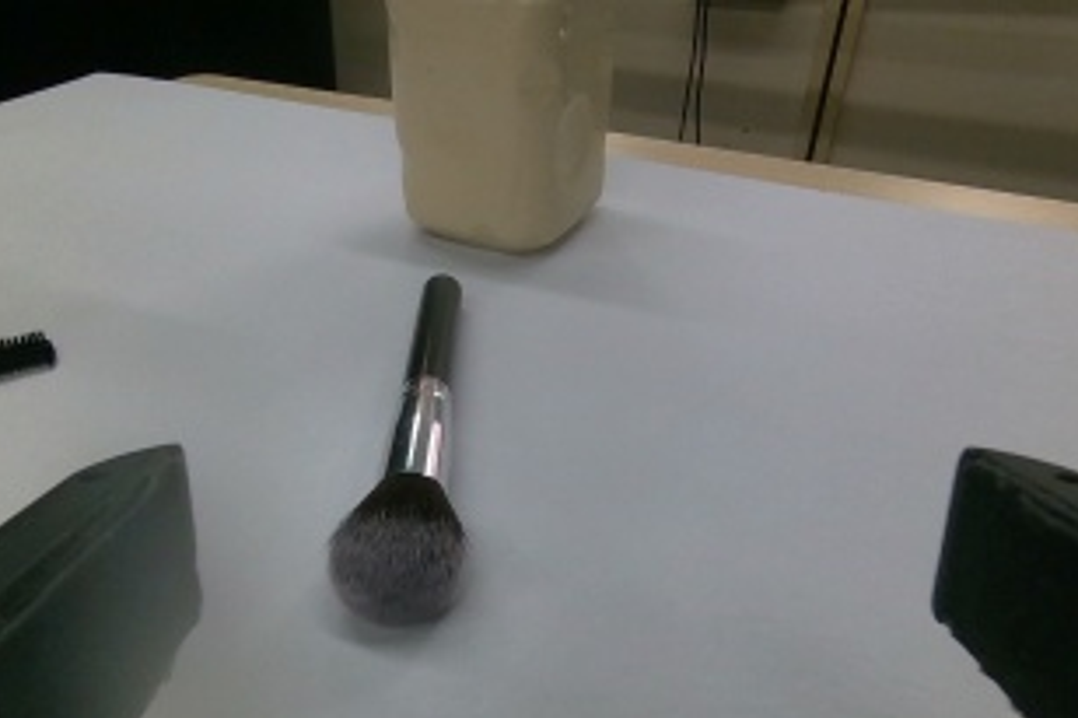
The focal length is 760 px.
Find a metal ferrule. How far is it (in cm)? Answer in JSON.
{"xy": [421, 429], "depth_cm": 23.0}
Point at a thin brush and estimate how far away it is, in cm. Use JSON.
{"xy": [15, 355], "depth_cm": 28.7}
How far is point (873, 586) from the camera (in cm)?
19.8
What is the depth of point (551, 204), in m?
0.336
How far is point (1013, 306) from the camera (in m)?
0.307
